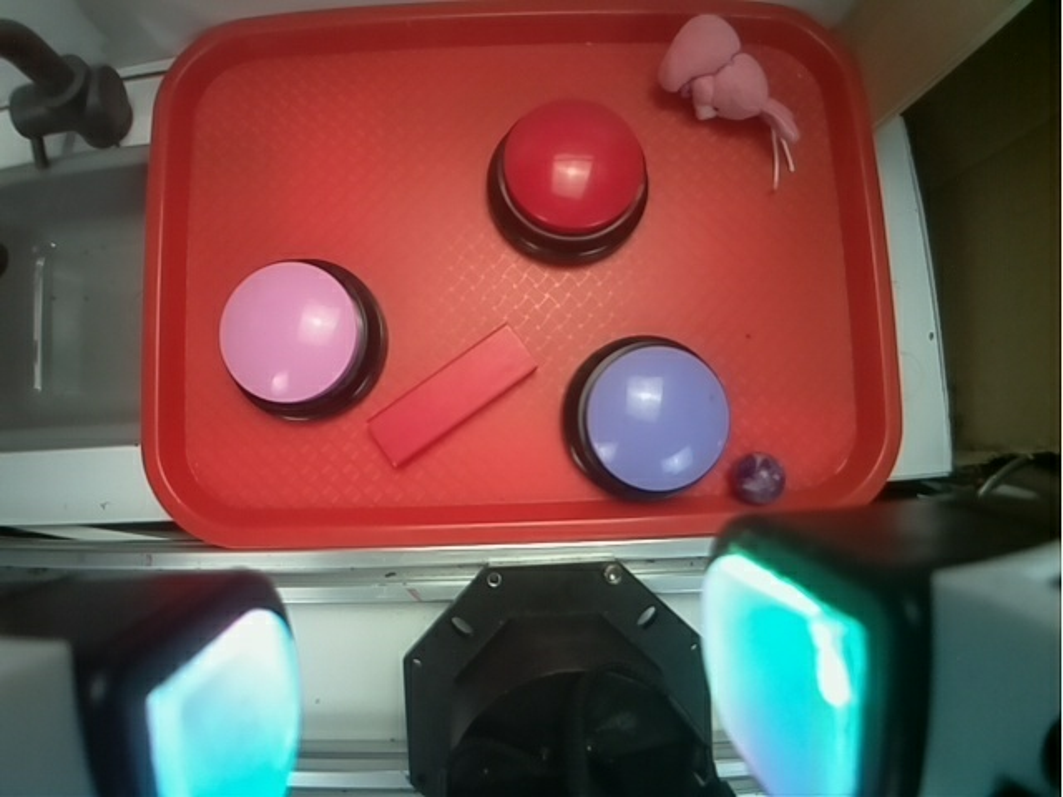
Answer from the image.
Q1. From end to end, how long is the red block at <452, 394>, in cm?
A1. Around 9.3 cm long.

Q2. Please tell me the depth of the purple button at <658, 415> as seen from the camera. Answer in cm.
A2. Its depth is about 26.5 cm.

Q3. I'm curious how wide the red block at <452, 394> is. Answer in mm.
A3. Looks like 29 mm.

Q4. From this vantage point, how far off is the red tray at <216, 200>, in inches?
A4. Approximately 12.2 in.

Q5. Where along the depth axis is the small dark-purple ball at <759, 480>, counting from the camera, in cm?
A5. It's 27.8 cm away.

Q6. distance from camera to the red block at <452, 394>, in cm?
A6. Close to 29.1 cm.

